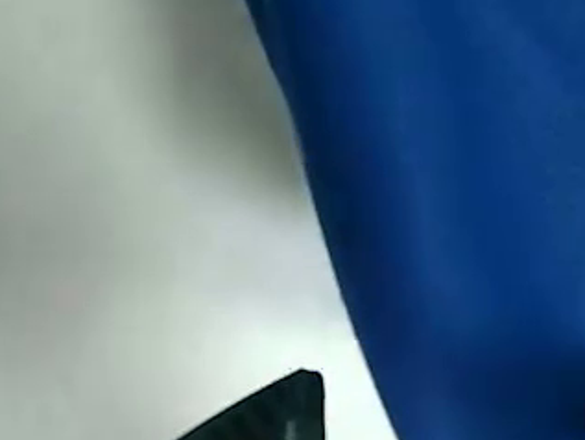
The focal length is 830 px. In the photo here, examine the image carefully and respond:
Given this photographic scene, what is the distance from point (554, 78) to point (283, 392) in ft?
0.210

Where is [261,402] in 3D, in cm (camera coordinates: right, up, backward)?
(-0.5, -2.7, -12.4)

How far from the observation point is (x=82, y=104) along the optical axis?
0.458 feet

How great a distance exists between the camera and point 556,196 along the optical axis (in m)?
0.128

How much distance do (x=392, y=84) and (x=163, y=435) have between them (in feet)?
0.265

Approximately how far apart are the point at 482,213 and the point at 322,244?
0.029 metres

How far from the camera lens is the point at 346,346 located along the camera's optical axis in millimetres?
149

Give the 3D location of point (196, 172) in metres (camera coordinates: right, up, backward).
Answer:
(-0.016, 0.008, -0.142)

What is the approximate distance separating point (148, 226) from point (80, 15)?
3.5 centimetres

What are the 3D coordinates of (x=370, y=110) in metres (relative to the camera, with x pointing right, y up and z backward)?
(0.012, 0.016, -0.125)

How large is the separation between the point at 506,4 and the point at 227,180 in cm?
5.2

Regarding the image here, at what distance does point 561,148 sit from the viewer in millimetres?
128

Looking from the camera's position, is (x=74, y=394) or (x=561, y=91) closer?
(x=561, y=91)

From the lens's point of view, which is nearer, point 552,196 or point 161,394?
point 552,196

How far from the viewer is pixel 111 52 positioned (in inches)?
5.37

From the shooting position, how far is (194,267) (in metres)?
0.147

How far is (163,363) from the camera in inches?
6.07

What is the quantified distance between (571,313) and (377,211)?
1.38 inches

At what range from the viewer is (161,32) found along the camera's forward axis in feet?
0.441

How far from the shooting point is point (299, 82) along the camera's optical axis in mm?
128
